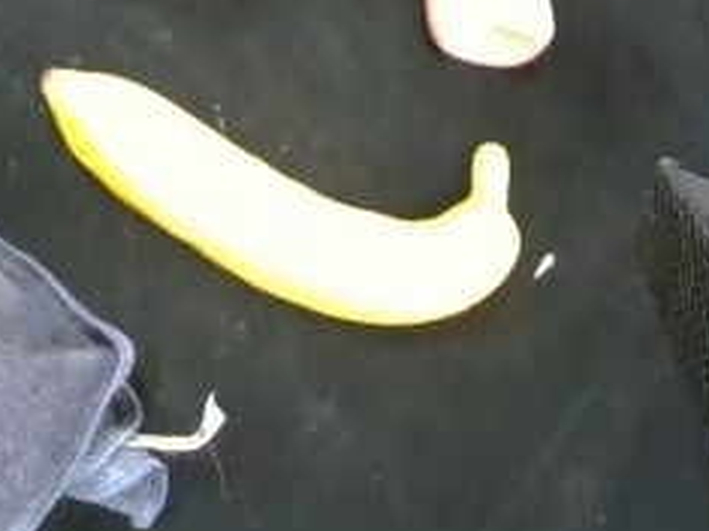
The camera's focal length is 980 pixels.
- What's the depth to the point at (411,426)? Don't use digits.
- thirty-five centimetres
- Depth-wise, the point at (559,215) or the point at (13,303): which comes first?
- the point at (13,303)
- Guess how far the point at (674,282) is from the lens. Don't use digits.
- twelve centimetres
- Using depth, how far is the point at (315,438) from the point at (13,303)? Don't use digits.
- twelve centimetres
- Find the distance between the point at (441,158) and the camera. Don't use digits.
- forty centimetres
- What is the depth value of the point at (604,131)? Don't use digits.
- forty-six centimetres
